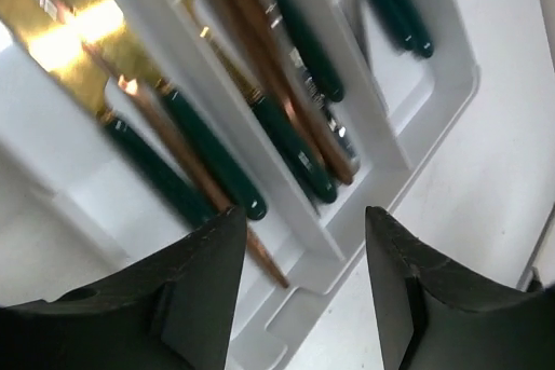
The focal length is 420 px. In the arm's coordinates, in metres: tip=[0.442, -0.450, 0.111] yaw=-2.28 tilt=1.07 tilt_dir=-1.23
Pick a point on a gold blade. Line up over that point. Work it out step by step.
Gold blade: at (51, 43)
Spot straight below the gripper: (203, 200)
Offset right in the picture ~ -0.063 m
Offset up in the picture ~ 0.066 m
Picture right, in the arm's axes = (cos(yaw), sin(yaw)) = (cos(-2.28), sin(-2.28)) = (-0.651, -0.759)
Picture up, in the arm's axes = (-sin(yaw), cos(yaw)) = (0.759, -0.651)
Move = offset right * picture right + offset up * picture up = -0.063 * (-0.651, -0.759) + 0.066 * (0.759, -0.651) = (0.091, 0.005) m
Goal = tip + move = (0.442, -0.450) + (0.091, 0.005) = (0.533, -0.445) m
Length of the move = sqrt(0.091**2 + 0.005**2) = 0.091 m
Lined up to begin with (within 0.02 m)? 0.091 >= 0.02, so no
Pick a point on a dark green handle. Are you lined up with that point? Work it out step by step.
Dark green handle: at (210, 149)
Spot straight below the gripper: (203, 200)
Offset right in the picture ~ 0.003 m
Offset up in the picture ~ 0.025 m
Picture right, in the arm's axes = (cos(yaw), sin(yaw)) = (cos(-2.28), sin(-2.28)) = (-0.651, -0.759)
Picture up, in the arm's axes = (-sin(yaw), cos(yaw)) = (0.759, -0.651)
Move = offset right * picture right + offset up * picture up = 0.003 * (-0.651, -0.759) + 0.025 * (0.759, -0.651) = (0.017, -0.019) m
Goal = tip + move = (0.442, -0.450) + (0.017, -0.019) = (0.459, -0.469) m
Length of the move = sqrt(0.017**2 + (-0.019)**2) = 0.025 m
Lined up (within 0.02 m)? 0.025 >= 0.02, so no
